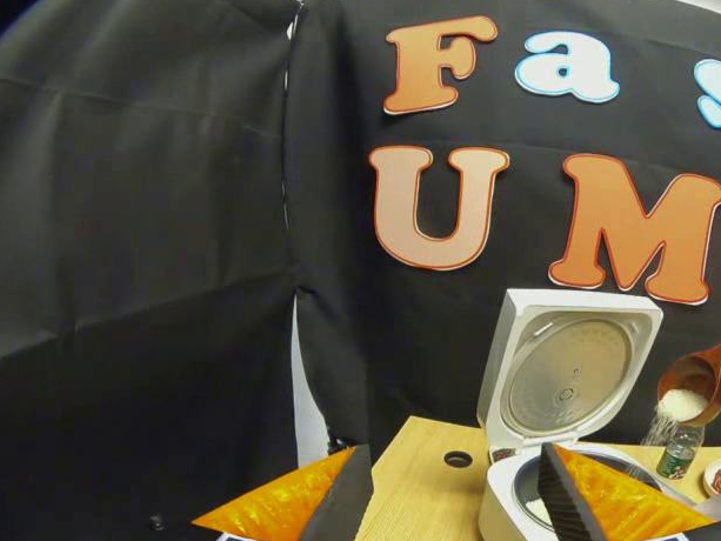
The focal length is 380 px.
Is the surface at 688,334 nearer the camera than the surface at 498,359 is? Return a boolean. false
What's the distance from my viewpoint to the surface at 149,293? 614 mm
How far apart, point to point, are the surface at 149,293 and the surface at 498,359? 594 mm
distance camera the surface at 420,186 838 mm
